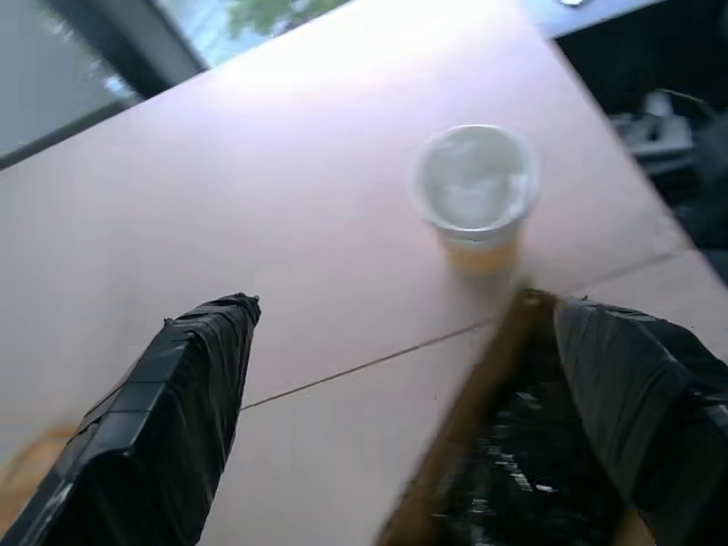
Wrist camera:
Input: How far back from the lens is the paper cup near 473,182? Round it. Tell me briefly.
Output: That's 30 cm.
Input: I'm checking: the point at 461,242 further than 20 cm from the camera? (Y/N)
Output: Y
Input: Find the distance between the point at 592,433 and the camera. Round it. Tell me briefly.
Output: 9 cm from the camera.
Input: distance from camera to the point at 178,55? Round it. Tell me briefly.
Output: Estimated at 90 cm.
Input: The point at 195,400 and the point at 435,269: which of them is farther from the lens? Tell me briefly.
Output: The point at 435,269 is the farther one.
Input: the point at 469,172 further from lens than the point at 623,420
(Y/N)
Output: Y
